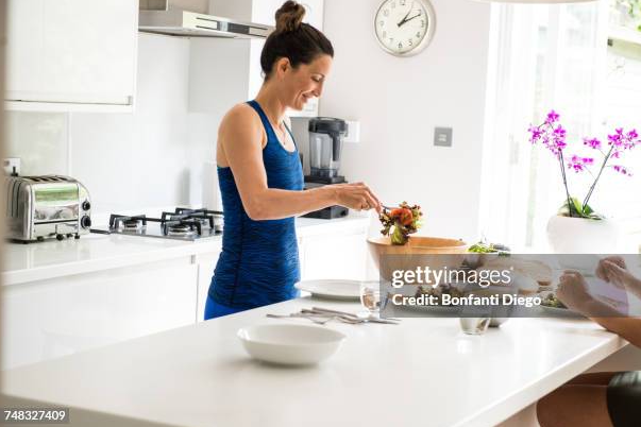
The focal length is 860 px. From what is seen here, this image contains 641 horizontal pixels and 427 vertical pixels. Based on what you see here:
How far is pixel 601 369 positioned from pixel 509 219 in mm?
2180

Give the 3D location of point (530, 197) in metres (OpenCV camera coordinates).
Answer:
(1.18, -0.09, 4.81)

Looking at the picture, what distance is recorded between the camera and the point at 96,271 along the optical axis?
3.01 meters

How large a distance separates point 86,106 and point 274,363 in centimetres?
210

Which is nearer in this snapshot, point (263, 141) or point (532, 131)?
point (263, 141)

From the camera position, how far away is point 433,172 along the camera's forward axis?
477 cm

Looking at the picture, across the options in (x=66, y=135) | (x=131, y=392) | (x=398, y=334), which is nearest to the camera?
(x=131, y=392)

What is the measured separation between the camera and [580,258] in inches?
119

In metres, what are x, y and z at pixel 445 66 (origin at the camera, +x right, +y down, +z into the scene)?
(0.68, -0.80, 4.70)

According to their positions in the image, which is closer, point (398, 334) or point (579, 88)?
point (398, 334)

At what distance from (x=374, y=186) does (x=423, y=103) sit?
0.55 m

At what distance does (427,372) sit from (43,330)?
1631mm

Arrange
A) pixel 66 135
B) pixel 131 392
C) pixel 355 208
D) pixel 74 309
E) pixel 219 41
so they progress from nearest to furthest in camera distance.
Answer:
pixel 131 392 < pixel 355 208 < pixel 74 309 < pixel 66 135 < pixel 219 41

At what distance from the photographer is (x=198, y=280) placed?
3.53 metres

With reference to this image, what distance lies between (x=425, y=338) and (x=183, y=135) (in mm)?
2822

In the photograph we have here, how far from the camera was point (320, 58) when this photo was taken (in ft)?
8.47

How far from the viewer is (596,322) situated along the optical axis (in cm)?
220

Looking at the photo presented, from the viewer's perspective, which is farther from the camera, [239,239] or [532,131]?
[532,131]

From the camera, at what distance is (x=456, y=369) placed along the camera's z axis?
170 centimetres

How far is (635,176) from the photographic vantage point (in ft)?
17.1

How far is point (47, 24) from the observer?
3208 mm

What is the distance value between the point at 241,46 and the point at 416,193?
1.29 m

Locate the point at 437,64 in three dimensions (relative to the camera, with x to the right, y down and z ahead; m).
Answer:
(0.64, -0.82, 4.73)
